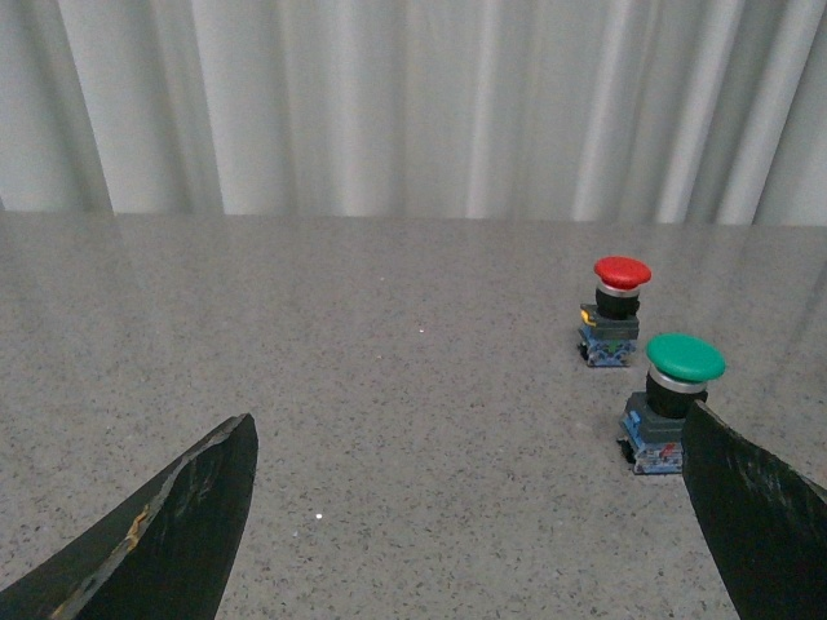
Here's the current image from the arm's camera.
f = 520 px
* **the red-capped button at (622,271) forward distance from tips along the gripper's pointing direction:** 241 mm
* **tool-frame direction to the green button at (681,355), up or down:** down
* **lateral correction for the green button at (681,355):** right
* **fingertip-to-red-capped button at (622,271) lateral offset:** right: 133 mm
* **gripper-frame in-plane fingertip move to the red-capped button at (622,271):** right: 133 mm, down: 82 mm
